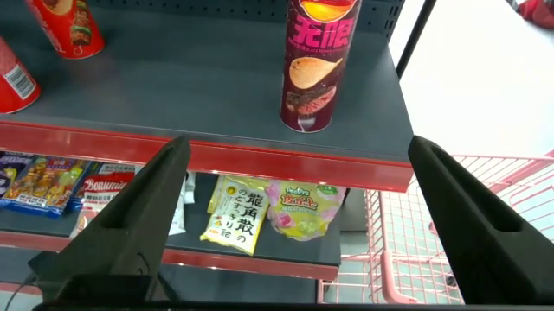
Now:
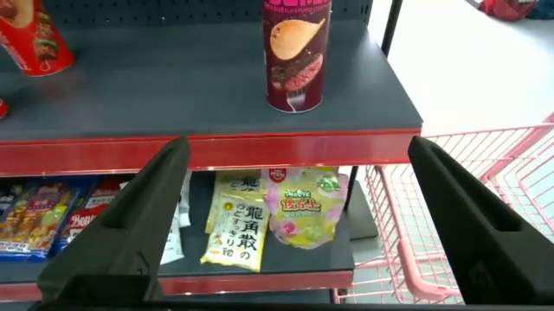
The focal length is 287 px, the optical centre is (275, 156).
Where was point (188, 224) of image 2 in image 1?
[192, 201]
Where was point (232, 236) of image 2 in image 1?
[231, 219]
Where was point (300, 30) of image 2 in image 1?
[318, 67]
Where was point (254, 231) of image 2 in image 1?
[253, 218]
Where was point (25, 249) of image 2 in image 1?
[43, 204]
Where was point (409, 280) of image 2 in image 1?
[385, 288]
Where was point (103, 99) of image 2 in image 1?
[129, 92]
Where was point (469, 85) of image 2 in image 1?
[489, 93]
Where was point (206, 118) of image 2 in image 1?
[222, 126]
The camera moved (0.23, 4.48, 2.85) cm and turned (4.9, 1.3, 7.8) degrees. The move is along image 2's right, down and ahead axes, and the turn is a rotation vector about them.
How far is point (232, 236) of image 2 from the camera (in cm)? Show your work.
Same point in image 1: (231, 219)
Lens distortion: small
Corrected for the turn = (231, 219) rotated by (-4.9, -1.3, -7.8) degrees = (234, 252)
Parallax in y = 252 - 236 = 16 px
Pixels from centre = 252 - 156 = 96 px
Depth = (focal length * move down - pixels from centre * move ahead) / parallax = (287 * 4.48 - 96 * 2.85) / 16 = (1285.76 - 273.6) / 16 = 1012.16 / 16 = 63.3 cm
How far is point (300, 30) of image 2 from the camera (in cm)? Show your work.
Same point in image 1: (318, 67)
Lens distortion: small
Corrected for the turn = (318, 67) rotated by (-4.9, -1.3, -7.8) degrees = (300, 89)
Parallax in y = 89 - 30 = 59 px
Pixels from centre = 89 - 156 = -67 px
Depth = (focal length * move down - pixels from centre * move ahead) / parallax = (287 * 4.48 - (-67) * 2.85) / 59 = (1285.76 - (-190.95)) / 59 = 1476.71 / 59 = 25.0 cm
